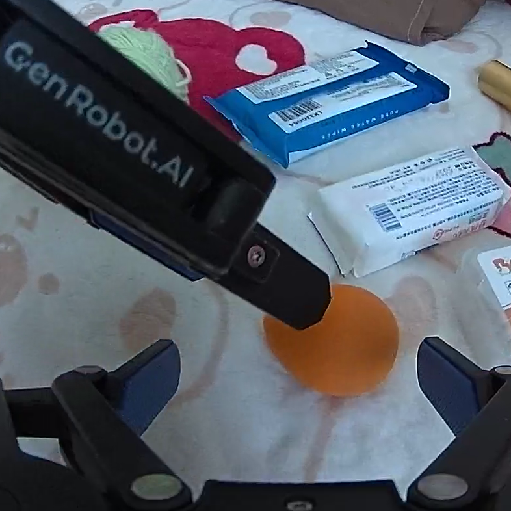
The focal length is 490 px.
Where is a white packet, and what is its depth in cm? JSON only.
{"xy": [374, 220], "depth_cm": 20.2}
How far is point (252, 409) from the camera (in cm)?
16.9
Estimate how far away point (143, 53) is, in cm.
23.9
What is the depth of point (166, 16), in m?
0.407
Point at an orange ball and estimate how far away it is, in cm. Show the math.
Location: (344, 355)
Edge pixels: (285, 367), (395, 319)
Apparent size = √((395 - 285)² + (367 - 319)²) = 120 px
Physical size ≈ 4.2 cm
Distance from the camera = focal length × physical size / apparent size = 490 × 4.2 / 120 = 17.1 cm
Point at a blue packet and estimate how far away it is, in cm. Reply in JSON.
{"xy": [294, 114], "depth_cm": 25.8}
